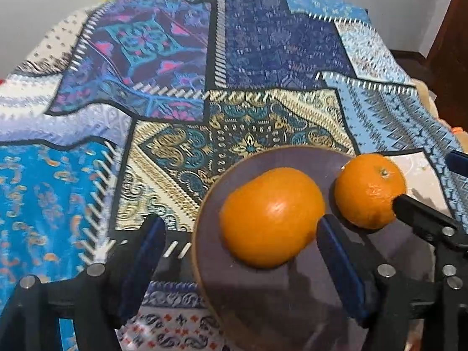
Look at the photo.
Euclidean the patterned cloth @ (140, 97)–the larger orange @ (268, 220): 206 mm
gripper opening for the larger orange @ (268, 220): 64 mm
